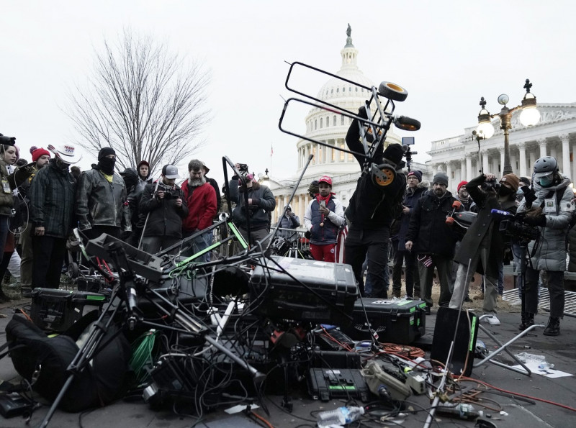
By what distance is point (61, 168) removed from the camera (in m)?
6.01

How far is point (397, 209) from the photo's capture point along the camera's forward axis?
539cm

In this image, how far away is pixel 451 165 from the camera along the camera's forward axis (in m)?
70.8

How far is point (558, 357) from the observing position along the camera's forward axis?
4.44 m

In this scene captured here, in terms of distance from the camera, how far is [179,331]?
2.99m

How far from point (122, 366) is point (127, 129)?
15.5 m

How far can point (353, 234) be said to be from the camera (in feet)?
16.8

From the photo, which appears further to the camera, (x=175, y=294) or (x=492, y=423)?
(x=175, y=294)

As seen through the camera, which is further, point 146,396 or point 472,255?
point 472,255

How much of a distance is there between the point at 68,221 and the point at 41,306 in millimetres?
2289

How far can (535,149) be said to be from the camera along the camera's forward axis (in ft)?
211

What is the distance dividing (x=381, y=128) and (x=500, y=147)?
68.2 metres

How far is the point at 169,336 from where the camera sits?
3.29 metres

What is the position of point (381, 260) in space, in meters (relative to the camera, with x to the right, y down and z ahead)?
(1.04, 0.52, 5.04)

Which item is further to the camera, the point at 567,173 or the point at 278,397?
the point at 567,173

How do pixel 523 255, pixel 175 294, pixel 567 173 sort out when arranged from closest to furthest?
1. pixel 175 294
2. pixel 523 255
3. pixel 567 173

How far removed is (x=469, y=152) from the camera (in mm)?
66750

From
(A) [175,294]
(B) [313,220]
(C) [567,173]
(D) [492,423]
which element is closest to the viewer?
(D) [492,423]

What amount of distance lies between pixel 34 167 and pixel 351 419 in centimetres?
708

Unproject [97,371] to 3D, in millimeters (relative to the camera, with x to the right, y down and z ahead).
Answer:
(-1157, 958, 2752)

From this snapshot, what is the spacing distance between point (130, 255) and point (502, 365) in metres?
3.05

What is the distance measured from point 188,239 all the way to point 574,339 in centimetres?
460

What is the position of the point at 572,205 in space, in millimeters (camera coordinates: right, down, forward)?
(3471, -105, 5523)
